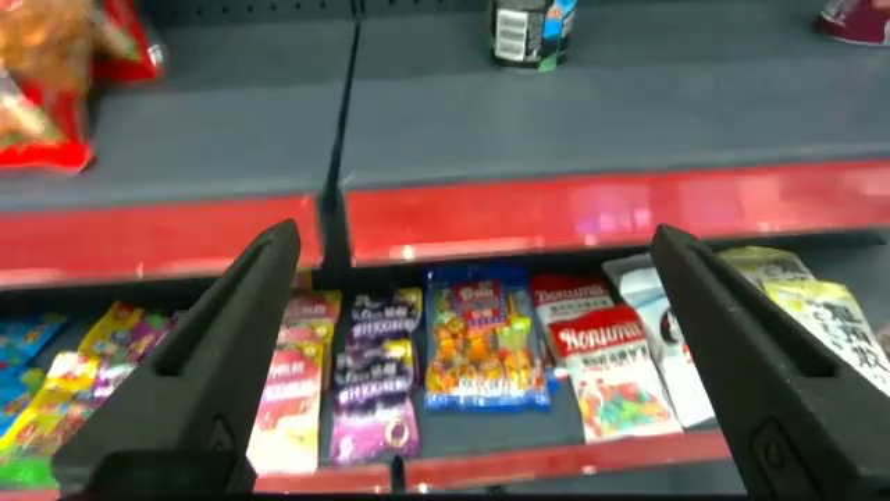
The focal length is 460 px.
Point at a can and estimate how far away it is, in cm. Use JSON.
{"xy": [530, 22], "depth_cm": 32.8}
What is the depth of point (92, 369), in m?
0.606
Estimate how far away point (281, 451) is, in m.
0.531
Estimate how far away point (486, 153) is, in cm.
26.5
